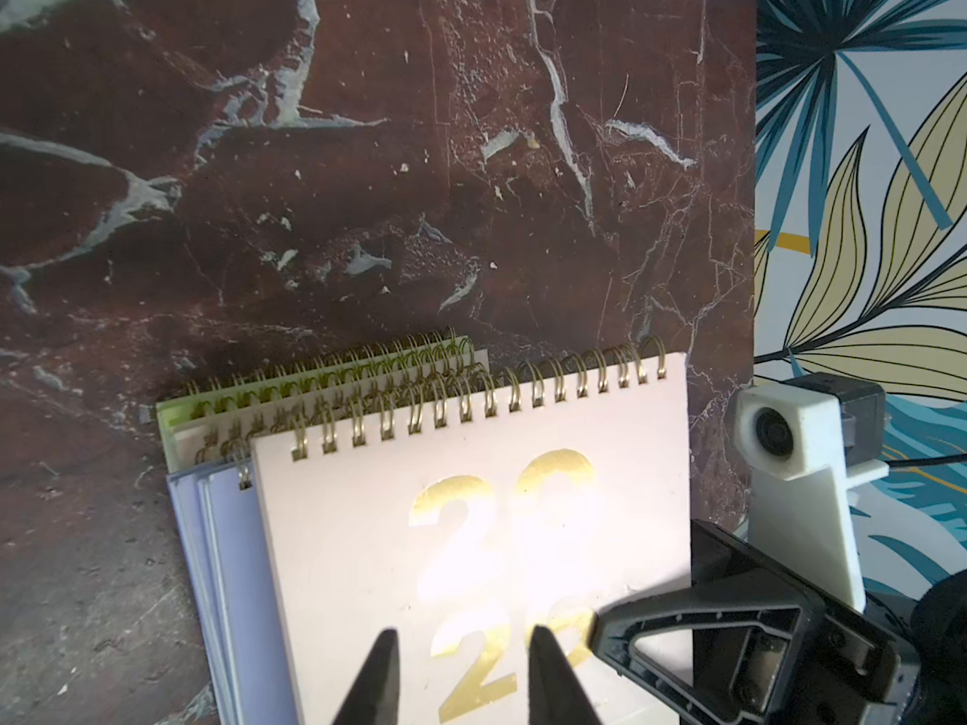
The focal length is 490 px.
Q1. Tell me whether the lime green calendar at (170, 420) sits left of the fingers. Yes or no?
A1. yes

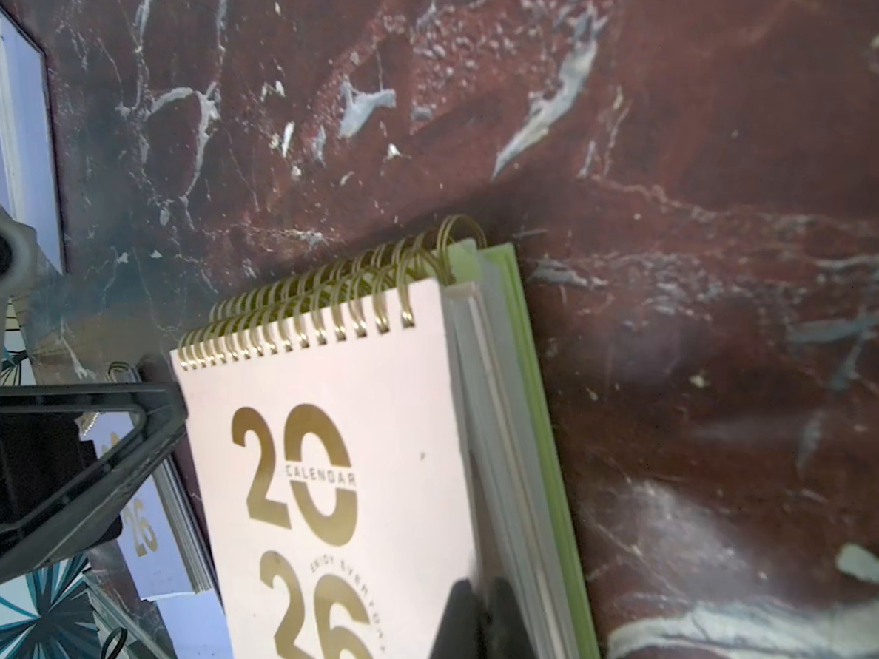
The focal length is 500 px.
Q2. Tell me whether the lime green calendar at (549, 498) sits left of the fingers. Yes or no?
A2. no

